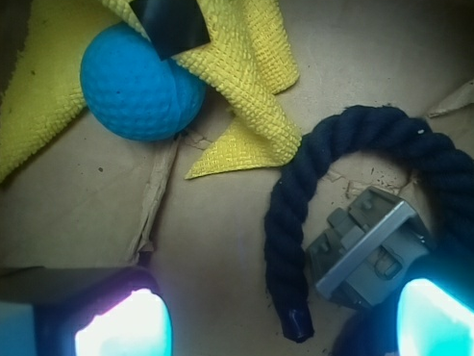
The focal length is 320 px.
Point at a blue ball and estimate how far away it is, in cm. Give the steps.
Position in the image: (139, 105)
Edges: (84, 52), (184, 126)
Apparent size = √((184 - 84)² + (126 - 52)²) = 124 px
Physical size ≈ 4.1 cm
Depth = focal length · physical size / apparent size = 320 · 4.1 / 124 = 10.6 cm
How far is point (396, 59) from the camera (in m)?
0.144
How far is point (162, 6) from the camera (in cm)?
9.0
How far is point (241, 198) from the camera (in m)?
0.145
